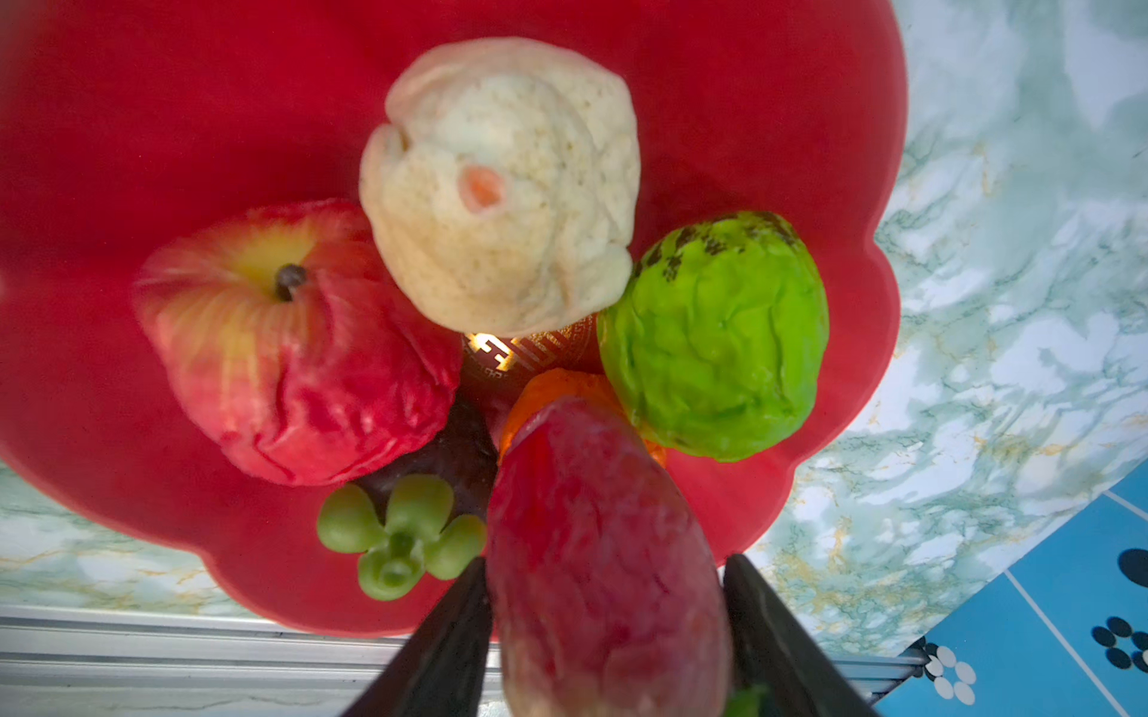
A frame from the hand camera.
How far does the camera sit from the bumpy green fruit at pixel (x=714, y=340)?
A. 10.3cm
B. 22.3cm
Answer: A.
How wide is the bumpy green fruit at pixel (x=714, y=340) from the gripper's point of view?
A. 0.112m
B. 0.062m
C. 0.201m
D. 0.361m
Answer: B.
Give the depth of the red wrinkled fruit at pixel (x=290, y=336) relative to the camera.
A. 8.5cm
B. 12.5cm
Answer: A.
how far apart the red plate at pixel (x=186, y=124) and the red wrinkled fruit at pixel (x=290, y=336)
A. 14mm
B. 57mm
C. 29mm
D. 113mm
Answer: B.
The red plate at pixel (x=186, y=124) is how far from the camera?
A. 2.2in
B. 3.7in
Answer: B.
